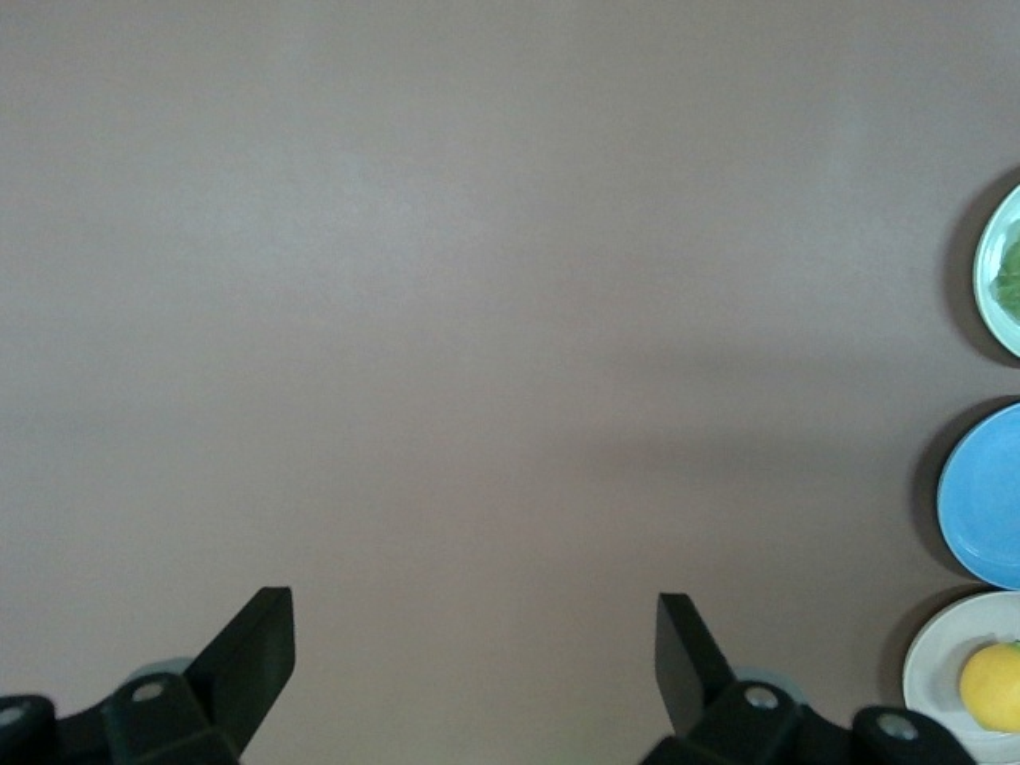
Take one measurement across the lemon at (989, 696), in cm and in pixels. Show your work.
Physical size ≈ 7.8 cm
Edges: (989, 646), (989, 729)
Size in pixels = 729 − 646 = 83 px
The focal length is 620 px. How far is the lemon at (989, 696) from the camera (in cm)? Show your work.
Distance = focal length × physical size / size in pixels = 620 × 7.8 / 83 = 58.3 cm
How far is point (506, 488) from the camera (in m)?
0.636
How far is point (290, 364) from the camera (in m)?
0.622
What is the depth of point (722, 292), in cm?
59.7
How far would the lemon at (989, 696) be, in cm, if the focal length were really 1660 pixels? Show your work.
Distance = focal length × physical size / size in pixels = 1660 × 7.8 / 83 = 156.0 cm
